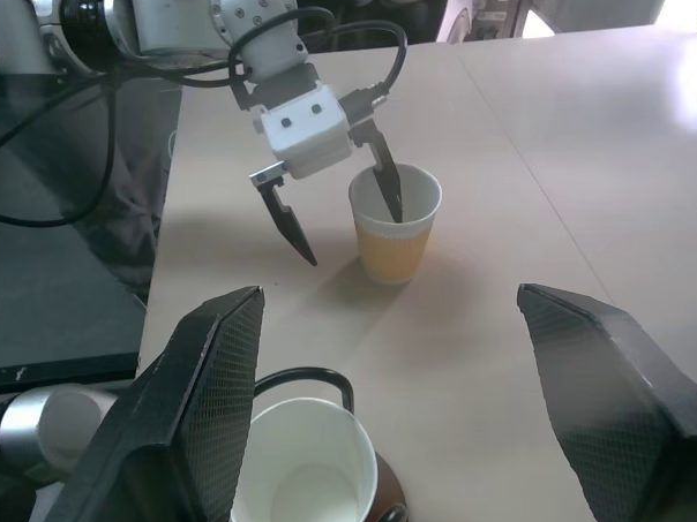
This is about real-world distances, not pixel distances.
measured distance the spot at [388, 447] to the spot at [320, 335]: 10.1 cm
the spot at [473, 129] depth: 53.6 cm
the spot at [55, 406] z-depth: 38.7 cm
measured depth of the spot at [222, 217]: 45.1 cm
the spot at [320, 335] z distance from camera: 36.6 cm
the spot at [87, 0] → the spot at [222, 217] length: 20.8 cm
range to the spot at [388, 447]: 30.8 cm
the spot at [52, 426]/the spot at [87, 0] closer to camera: the spot at [87, 0]
